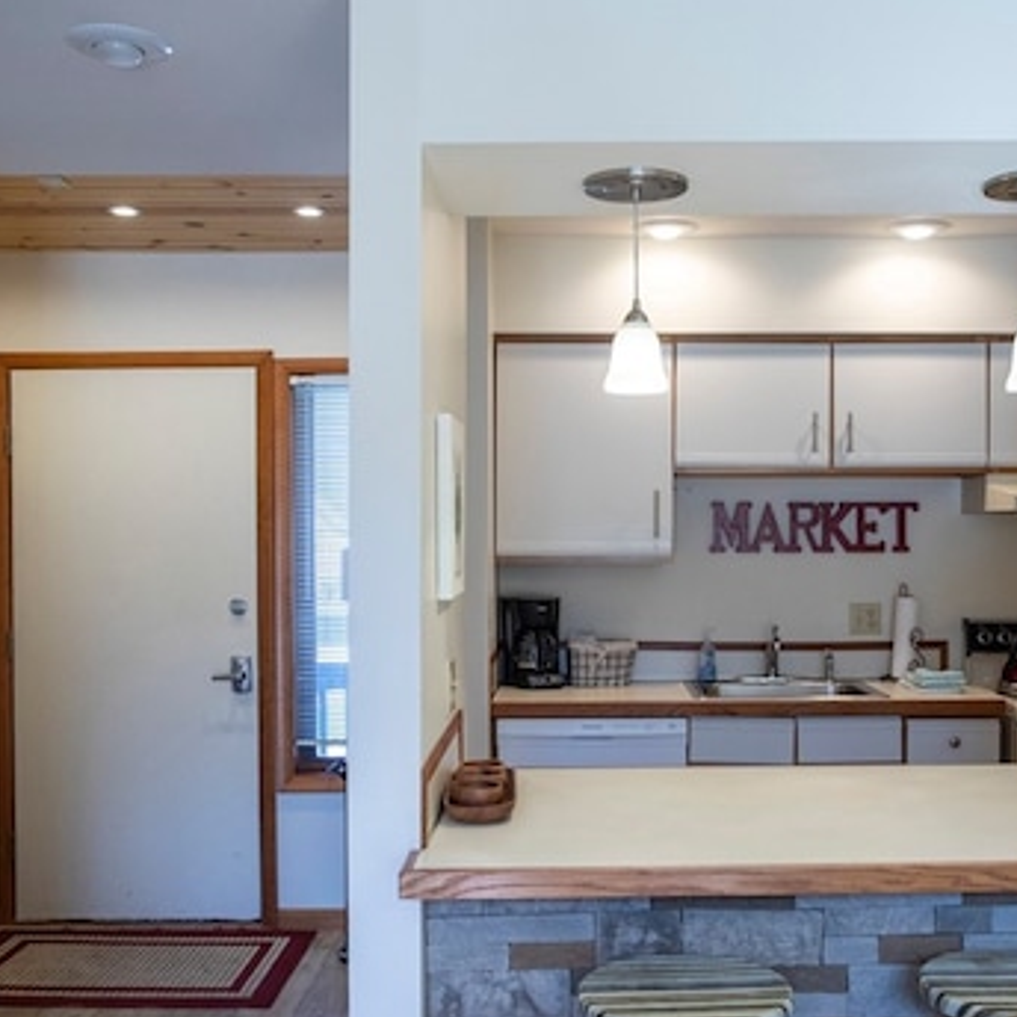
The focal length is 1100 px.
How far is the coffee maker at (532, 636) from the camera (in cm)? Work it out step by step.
Edge pixels: (532, 596), (532, 687)
Actual size ≈ 32.2 cm
Apparent size = 687 − 596 = 91 px
Depth = focal length × actual size / apparent size = 1100 × 32.2 / 91 = 389.2 cm
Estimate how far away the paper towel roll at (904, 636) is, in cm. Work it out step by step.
Edge pixels: (903, 581), (899, 679)
Actual size ≈ 35.3 cm
Apparent size = √((903 − 899)² + (679 − 581)²) = 98 px
Depth = focal length × actual size / apparent size = 1100 × 35.3 / 98 = 396.2 cm
